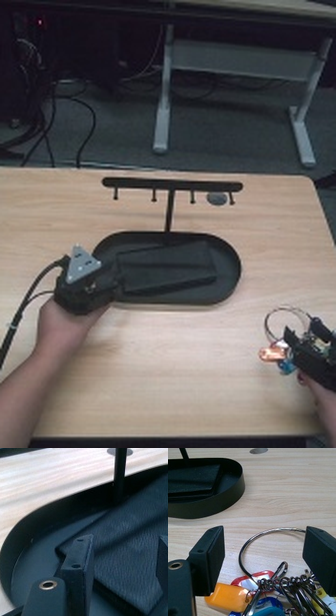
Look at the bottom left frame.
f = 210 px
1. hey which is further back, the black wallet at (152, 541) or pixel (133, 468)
pixel (133, 468)
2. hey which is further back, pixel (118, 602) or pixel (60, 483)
pixel (60, 483)
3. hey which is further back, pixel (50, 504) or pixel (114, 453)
pixel (114, 453)
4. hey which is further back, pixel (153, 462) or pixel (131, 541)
pixel (153, 462)
